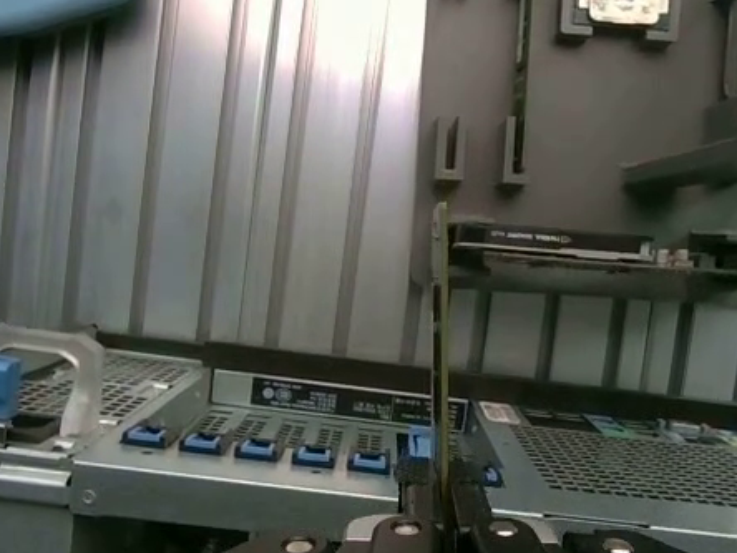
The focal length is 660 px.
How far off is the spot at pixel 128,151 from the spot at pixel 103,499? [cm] Roughly 21.8 cm
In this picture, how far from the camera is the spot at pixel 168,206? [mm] Roughly 374 mm
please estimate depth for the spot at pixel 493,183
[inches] Roughly 13.9 in
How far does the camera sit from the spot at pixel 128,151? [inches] Roughly 14.7 in
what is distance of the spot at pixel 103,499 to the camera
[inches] Roughly 8.5 in
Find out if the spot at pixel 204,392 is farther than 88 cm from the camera No
